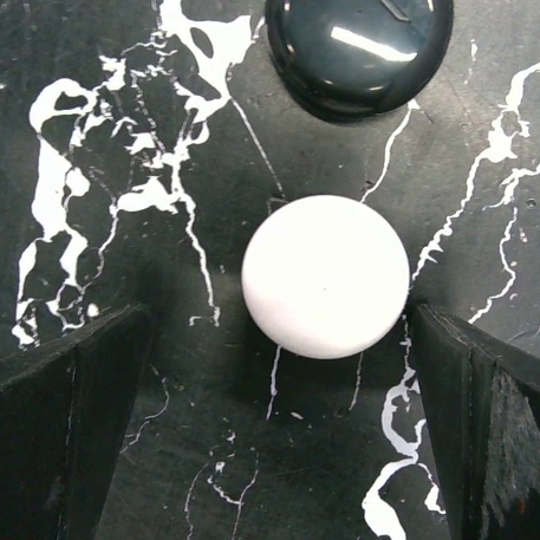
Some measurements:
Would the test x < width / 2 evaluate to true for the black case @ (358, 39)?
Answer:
no
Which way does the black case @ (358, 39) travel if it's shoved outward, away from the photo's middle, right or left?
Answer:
right
